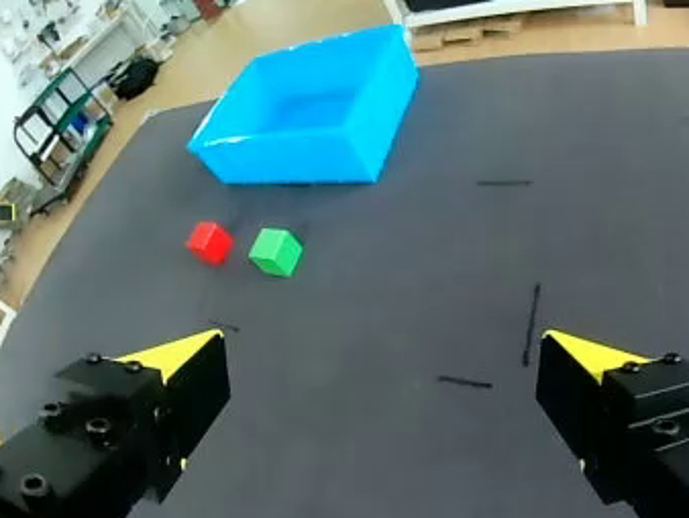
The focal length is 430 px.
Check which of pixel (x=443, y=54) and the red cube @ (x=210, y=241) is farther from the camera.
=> pixel (x=443, y=54)
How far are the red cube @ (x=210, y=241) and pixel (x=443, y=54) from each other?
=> 167.2 centimeters
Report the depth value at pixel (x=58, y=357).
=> 49.2 centimeters
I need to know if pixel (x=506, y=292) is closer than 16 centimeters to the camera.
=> no
